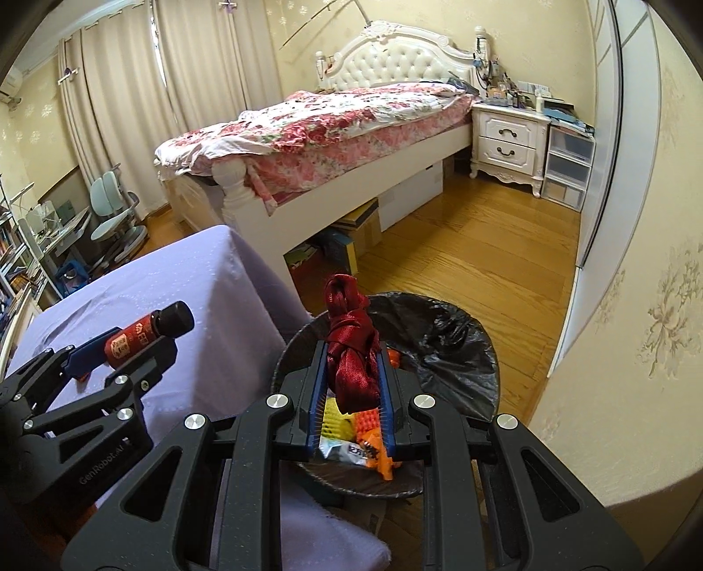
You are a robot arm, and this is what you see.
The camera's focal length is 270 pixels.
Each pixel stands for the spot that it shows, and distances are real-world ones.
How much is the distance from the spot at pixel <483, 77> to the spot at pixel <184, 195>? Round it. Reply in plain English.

Straight-line distance, the spot at pixel <483, 77> to the spot at pixel <184, 195>: 224 centimetres.

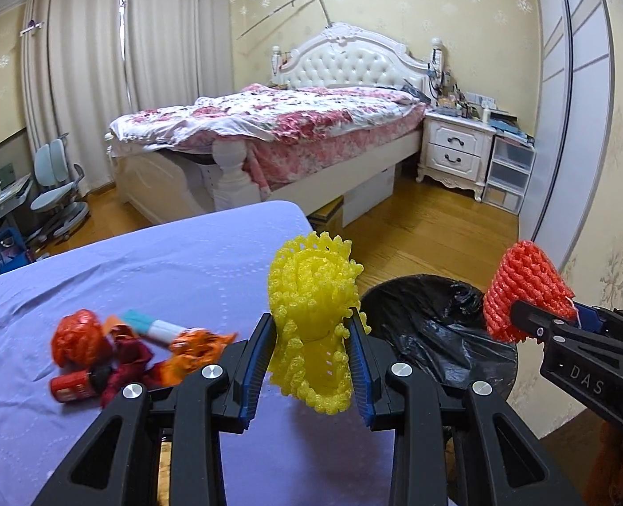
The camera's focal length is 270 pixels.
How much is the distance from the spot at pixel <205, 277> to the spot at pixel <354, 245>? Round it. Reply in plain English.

Straight-line distance, the spot at pixel <205, 277> to the spot at pixel <354, 245>: 110 centimetres.

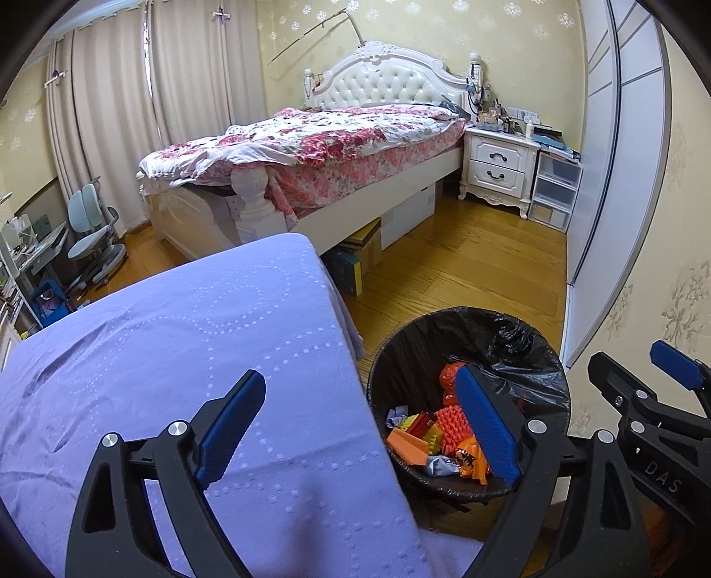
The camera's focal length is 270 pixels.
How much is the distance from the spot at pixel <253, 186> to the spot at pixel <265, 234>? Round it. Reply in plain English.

Straight-line distance, the spot at pixel <253, 186> to the spot at pixel <265, 234>: 13 centimetres.

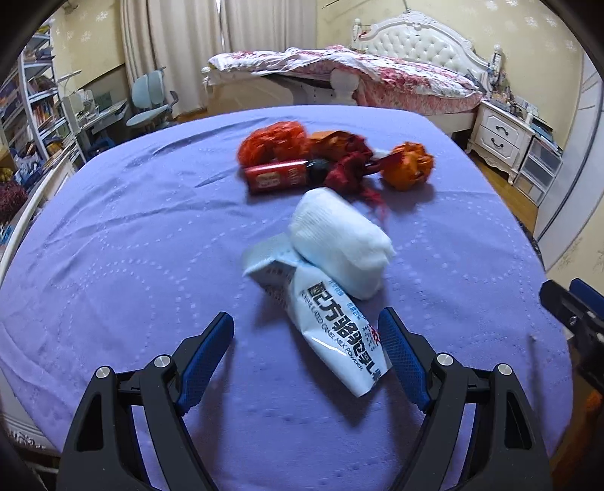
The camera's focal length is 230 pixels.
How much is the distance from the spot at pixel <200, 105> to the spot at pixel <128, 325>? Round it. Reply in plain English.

Straight-line distance, the spot at pixel <200, 105> to the spot at pixel <128, 325>: 299 centimetres.

